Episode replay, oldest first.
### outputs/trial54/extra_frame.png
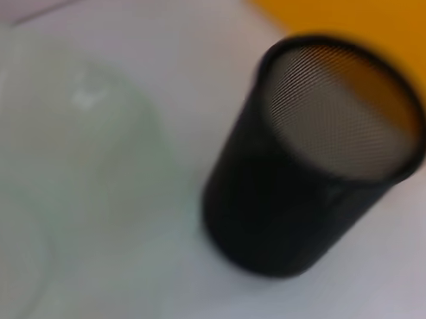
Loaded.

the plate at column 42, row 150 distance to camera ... 297 mm
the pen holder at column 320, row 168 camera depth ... 213 mm
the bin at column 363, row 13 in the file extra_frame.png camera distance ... 353 mm
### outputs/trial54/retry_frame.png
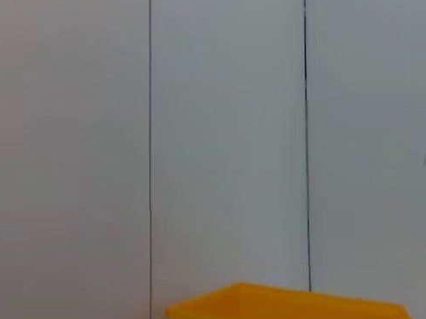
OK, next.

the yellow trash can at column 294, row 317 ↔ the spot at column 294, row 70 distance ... 450 mm
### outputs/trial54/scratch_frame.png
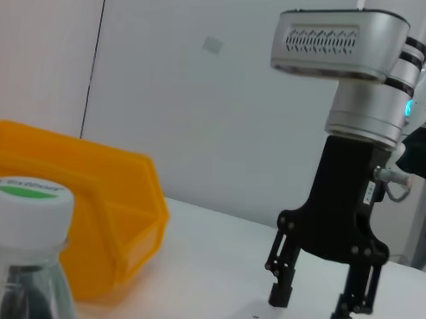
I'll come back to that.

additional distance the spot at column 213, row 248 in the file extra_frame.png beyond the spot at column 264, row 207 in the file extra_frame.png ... 45 mm
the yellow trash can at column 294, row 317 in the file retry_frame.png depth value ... 573 mm
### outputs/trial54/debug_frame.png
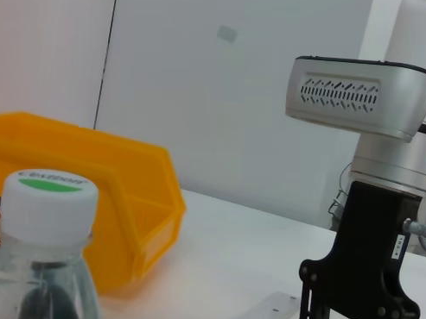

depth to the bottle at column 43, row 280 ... 178 mm
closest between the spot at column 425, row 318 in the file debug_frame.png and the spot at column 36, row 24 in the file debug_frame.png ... the spot at column 425, row 318 in the file debug_frame.png
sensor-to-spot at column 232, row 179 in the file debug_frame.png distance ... 882 mm
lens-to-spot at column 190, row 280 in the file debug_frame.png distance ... 545 mm
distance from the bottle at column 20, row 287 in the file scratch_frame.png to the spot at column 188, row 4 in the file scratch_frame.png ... 736 mm
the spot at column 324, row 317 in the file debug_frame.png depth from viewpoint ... 425 mm
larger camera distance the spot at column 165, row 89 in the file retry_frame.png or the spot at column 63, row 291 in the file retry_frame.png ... the spot at column 165, row 89 in the file retry_frame.png
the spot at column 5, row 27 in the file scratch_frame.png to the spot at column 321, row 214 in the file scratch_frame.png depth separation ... 162 mm
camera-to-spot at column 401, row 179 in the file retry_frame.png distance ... 837 mm
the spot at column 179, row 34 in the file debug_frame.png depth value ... 863 mm
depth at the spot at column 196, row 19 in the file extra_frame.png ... 394 mm
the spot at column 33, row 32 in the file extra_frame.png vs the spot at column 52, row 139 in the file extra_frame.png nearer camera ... the spot at column 52, row 139 in the file extra_frame.png
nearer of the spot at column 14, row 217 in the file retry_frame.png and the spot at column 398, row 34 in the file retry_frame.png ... the spot at column 14, row 217 in the file retry_frame.png
